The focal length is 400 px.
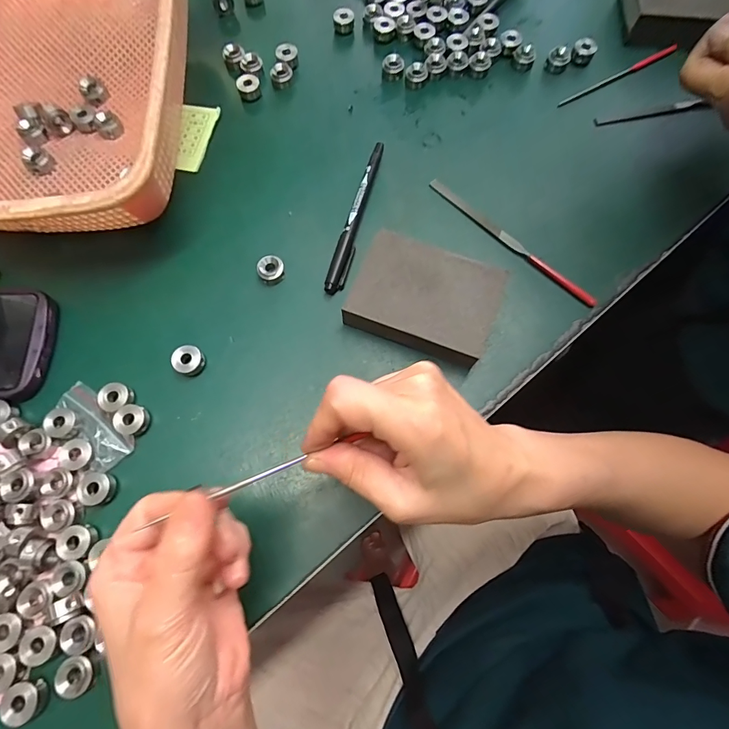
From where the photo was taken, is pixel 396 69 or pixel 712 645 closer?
pixel 712 645

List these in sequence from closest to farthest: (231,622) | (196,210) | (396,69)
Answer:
(231,622)
(196,210)
(396,69)

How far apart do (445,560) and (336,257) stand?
0.359 metres

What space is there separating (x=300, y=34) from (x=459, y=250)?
283mm

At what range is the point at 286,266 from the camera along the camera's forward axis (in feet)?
0.998

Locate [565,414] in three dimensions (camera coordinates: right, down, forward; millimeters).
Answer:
(338, 84, 675)

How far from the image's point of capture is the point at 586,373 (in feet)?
2.028

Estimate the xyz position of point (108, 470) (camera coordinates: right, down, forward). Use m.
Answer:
(-0.165, 0.068, 0.259)

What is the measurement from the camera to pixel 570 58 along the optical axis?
1.169 ft

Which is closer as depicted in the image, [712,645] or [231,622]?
[231,622]

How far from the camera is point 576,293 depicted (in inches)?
11.47

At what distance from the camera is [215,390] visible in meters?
0.280

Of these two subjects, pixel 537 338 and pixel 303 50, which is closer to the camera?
pixel 537 338

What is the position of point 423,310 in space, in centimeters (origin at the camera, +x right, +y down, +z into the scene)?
(3.9, -3.6, 26.7)

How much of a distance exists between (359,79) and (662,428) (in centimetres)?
56.5

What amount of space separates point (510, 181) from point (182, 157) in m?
0.272

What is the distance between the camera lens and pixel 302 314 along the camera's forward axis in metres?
0.296

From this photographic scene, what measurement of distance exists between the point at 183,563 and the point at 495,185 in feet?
1.085

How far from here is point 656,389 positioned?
52.0 cm

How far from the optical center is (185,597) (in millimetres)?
157

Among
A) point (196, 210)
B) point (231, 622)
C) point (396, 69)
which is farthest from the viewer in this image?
point (396, 69)

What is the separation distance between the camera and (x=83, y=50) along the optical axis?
1.116 ft

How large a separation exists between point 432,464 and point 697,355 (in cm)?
41.3
